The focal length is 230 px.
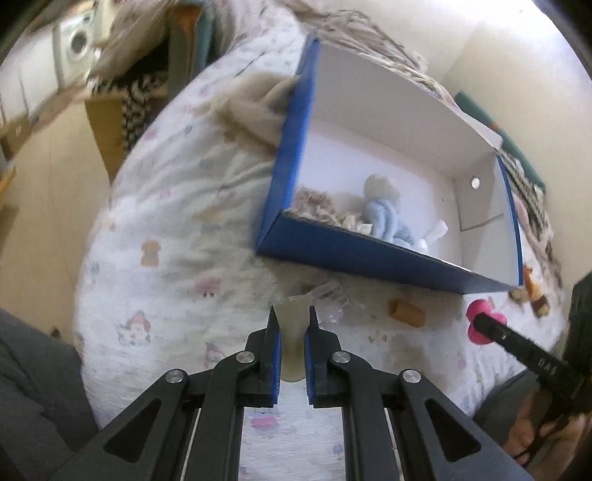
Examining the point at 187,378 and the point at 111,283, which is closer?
the point at 187,378

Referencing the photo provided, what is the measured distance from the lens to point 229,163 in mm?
268

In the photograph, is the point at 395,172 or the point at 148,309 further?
the point at 395,172

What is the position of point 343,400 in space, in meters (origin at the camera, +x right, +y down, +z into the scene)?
(0.016, 0.053, 0.062)

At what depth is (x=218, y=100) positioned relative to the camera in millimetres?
279

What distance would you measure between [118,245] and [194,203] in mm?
90

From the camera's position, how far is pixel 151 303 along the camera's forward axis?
16.1 cm

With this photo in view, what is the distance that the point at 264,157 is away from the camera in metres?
0.29

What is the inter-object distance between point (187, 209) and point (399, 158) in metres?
0.33

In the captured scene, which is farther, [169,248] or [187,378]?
[169,248]

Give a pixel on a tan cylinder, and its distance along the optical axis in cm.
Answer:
(407, 313), 24.9 cm

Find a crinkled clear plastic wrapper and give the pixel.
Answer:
(332, 296)

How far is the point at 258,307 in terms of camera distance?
19.9 centimetres

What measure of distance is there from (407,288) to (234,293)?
0.22 meters

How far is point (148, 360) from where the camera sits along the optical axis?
0.13 m

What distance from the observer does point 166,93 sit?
0.44 m

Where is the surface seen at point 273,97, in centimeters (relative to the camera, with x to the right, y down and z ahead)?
(-3.0, -19.8, 27.5)

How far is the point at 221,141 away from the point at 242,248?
16.0cm

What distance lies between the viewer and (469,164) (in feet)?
1.00
